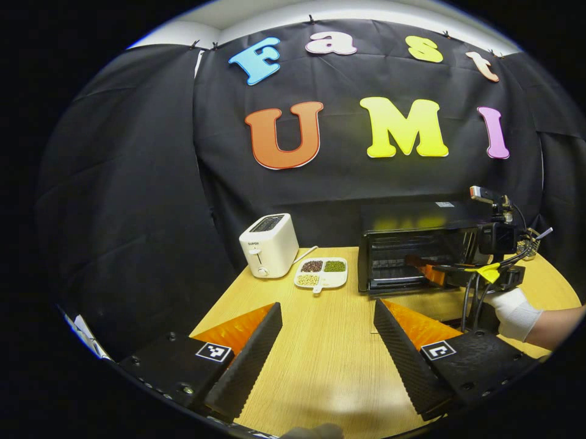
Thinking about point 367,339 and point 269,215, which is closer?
point 367,339

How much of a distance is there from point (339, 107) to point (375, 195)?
401 millimetres

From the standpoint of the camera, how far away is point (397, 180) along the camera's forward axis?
2.040ft

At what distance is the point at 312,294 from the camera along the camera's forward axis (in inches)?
18.47

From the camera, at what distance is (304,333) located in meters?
0.344

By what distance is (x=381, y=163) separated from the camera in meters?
0.619

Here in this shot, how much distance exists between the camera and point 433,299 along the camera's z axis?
0.339 metres

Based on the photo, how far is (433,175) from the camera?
0.576 meters

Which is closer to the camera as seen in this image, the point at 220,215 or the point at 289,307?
the point at 289,307

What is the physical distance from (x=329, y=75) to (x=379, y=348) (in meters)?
0.954

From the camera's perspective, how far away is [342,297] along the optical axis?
43.4 cm

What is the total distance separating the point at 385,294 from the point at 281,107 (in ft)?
2.537

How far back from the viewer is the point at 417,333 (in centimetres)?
7.6

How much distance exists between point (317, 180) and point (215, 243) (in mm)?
495

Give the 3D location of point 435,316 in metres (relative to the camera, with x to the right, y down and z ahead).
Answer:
(0.297, 0.246, 0.288)

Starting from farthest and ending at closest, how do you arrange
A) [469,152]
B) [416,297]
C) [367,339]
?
[469,152] > [416,297] > [367,339]

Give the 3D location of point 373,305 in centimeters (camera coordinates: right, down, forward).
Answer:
(17.9, 23.0, 38.6)
